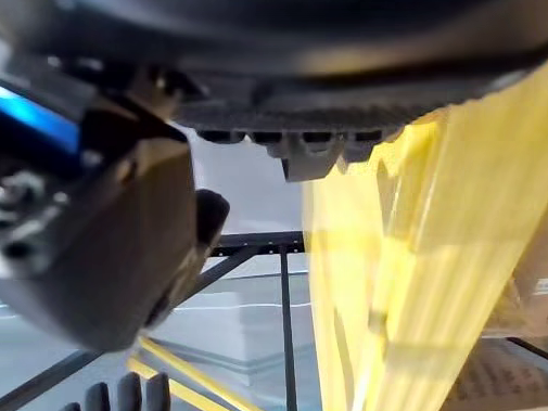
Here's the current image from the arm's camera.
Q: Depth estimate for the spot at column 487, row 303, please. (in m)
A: 0.123
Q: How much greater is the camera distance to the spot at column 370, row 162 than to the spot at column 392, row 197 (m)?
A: 0.026
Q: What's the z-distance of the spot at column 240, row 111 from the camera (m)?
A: 0.064
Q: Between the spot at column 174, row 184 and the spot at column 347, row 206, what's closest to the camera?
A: spot at column 174, row 184
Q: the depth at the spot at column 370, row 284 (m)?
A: 0.138
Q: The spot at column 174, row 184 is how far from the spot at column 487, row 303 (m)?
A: 0.121
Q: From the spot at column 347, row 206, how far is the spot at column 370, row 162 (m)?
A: 0.052
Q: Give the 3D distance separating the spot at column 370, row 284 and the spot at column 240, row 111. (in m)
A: 0.102
